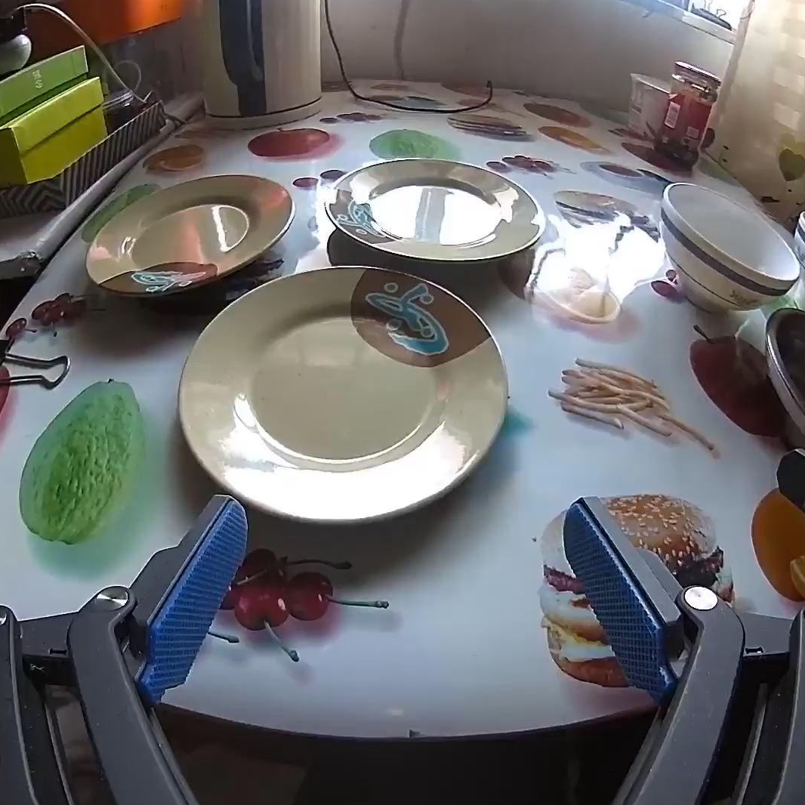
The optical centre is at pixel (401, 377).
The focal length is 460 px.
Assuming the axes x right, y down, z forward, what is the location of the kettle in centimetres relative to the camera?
-14.7, -32.7, 40.0
